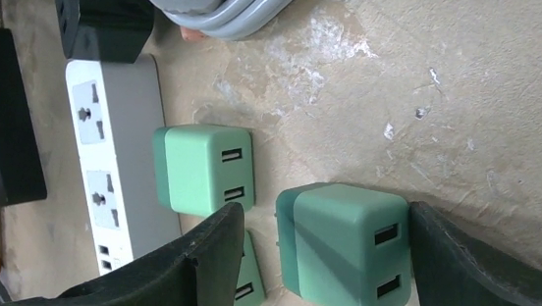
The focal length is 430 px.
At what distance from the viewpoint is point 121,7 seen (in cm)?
20.0

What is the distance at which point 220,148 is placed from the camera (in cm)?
19.2

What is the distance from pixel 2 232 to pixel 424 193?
0.562m

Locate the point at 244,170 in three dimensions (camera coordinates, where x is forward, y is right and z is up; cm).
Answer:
(20.1, -1.1, -0.8)

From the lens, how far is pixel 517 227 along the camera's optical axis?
122 mm

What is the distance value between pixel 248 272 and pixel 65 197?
244 mm

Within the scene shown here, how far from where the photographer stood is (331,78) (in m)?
0.167

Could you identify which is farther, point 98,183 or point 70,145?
point 70,145

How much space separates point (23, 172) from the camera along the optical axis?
0.410 meters

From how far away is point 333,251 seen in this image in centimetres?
13.9

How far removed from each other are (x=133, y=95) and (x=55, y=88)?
0.155 metres

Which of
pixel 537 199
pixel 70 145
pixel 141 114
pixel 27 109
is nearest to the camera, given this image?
pixel 537 199

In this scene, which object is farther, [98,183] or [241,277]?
[98,183]

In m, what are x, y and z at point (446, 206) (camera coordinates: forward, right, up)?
(0.139, 0.060, -0.018)

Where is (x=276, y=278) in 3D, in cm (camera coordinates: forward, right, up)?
(20.7, 0.3, -6.1)

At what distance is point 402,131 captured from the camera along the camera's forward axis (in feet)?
0.484

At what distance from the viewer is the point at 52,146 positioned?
15.40 inches

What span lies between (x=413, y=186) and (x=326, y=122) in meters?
0.045

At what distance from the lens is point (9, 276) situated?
22.22 inches

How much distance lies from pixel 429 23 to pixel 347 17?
1.32 inches

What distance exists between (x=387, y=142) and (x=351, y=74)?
30 mm

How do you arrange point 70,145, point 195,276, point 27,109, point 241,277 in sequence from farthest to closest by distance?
point 27,109 > point 70,145 > point 241,277 > point 195,276

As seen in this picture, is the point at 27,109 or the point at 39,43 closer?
the point at 39,43
